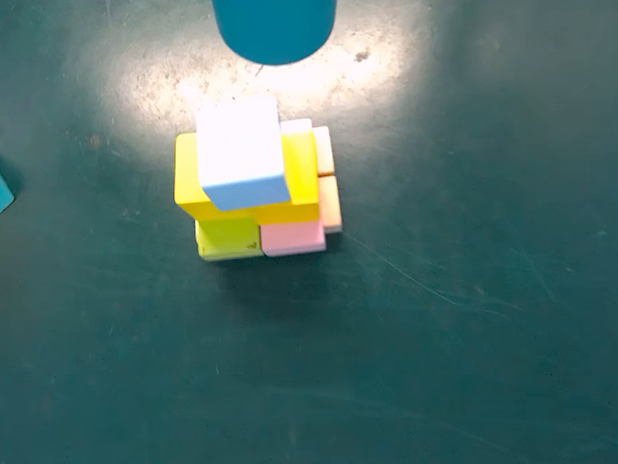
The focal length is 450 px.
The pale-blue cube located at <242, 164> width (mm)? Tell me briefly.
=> Looks like 32 mm.
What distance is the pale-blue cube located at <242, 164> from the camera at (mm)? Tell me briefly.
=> 165 mm from the camera.
